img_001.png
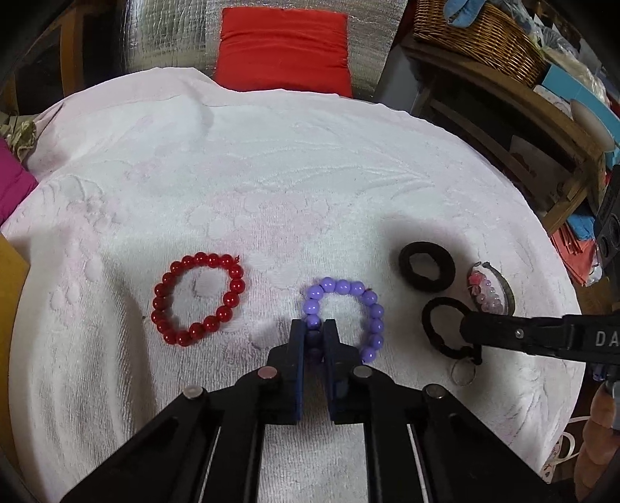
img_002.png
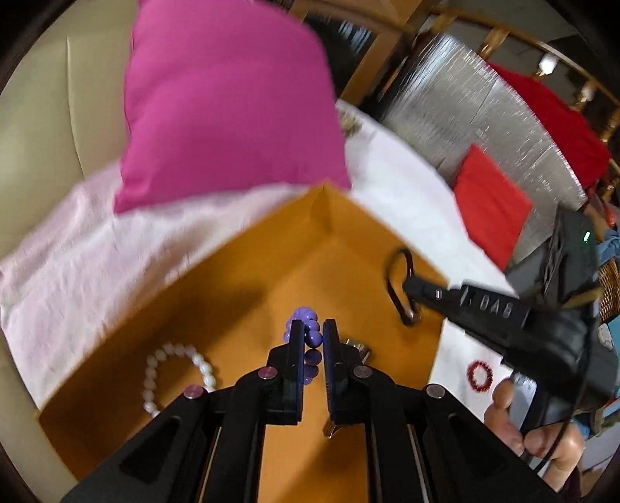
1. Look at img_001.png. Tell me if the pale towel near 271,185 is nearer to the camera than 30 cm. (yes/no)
yes
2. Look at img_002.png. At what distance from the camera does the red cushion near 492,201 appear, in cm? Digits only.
69.9
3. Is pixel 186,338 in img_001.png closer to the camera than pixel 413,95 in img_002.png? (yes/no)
yes
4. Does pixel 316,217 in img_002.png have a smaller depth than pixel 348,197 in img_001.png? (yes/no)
no
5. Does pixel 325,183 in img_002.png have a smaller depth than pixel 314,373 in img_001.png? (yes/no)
no
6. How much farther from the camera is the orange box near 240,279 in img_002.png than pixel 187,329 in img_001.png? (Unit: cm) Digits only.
10.2
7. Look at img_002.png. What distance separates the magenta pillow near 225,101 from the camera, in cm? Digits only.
19.4
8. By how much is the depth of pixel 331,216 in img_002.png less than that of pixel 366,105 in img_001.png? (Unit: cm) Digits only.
12.4
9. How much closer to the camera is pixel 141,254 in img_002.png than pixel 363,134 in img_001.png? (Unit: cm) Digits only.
10.1
